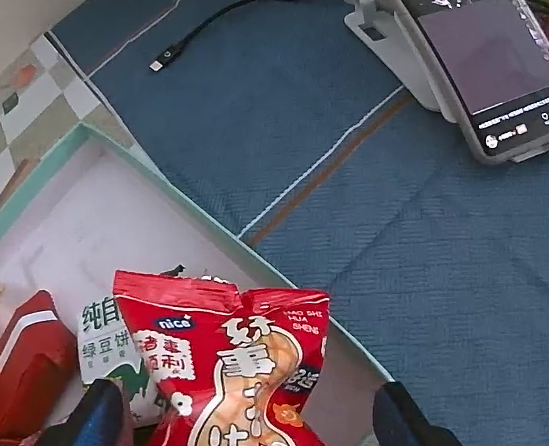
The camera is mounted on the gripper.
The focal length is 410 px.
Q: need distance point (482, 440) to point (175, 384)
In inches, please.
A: about 4.7 inches
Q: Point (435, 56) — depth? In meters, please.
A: about 0.171 meters
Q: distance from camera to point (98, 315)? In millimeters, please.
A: about 164 millimeters
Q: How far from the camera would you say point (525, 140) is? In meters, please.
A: about 0.167 meters
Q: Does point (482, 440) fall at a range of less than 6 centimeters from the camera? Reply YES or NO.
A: NO
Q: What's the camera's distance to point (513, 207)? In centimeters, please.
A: about 17.0 centimeters
